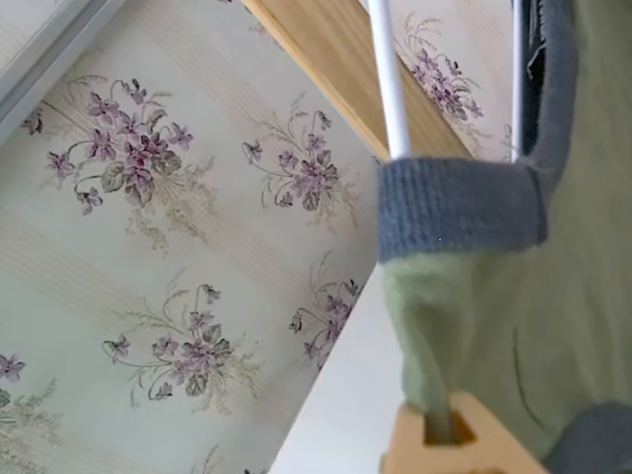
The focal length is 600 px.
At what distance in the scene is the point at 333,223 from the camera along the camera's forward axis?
73.6 cm

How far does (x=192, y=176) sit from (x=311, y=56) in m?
0.313

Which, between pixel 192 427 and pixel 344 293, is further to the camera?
pixel 344 293

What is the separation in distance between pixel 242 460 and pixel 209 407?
79 millimetres

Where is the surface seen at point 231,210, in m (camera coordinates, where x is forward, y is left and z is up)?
(0.652, 0.082, 0.028)

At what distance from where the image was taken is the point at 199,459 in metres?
0.673

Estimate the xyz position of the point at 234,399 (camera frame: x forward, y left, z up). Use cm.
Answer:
(68.8, 8.0, -16.1)

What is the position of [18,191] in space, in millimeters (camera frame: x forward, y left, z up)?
(535, 235, 37)

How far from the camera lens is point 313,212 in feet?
2.346

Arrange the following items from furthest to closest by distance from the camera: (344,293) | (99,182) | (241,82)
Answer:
(344,293)
(241,82)
(99,182)

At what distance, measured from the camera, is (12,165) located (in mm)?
528

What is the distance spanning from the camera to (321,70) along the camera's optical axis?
1.112 feet

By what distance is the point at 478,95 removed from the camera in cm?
60.4

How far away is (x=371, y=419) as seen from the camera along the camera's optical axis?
0.603 m

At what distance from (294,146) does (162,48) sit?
17.4 cm

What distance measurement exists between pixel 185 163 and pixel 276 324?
20.3cm

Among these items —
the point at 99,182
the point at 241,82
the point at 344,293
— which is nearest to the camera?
the point at 99,182

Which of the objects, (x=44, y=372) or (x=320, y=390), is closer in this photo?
(x=44, y=372)

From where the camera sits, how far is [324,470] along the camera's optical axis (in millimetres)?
610

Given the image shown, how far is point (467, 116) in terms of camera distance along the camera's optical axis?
647 millimetres

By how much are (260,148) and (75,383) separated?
0.267m

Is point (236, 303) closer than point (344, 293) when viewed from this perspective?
Yes

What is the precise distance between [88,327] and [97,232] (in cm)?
7.9
